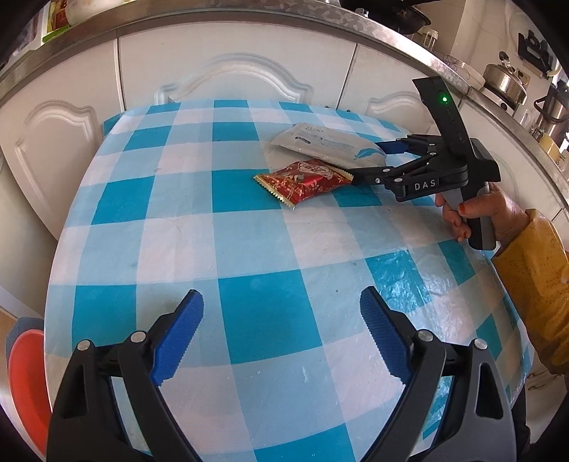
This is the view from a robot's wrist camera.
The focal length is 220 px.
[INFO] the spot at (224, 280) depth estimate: 5.3 inches
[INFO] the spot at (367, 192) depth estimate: 8.8 inches
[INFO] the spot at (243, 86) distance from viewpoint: 12.2 inches
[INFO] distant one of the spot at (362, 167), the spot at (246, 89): The spot at (246, 89)
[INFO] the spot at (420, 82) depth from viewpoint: 4.8 inches
